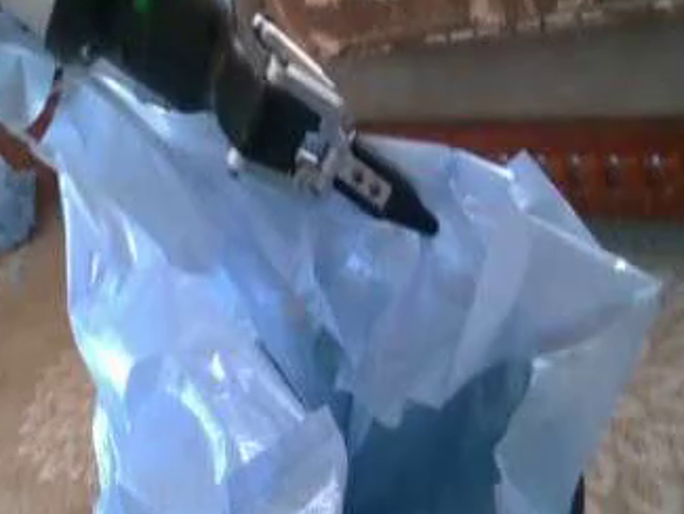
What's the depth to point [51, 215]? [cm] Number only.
140.1
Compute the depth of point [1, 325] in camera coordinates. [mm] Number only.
1097
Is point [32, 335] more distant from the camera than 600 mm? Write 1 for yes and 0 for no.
1
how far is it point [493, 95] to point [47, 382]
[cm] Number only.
66.1
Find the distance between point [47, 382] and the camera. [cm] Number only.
93.6
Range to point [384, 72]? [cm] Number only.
85.3
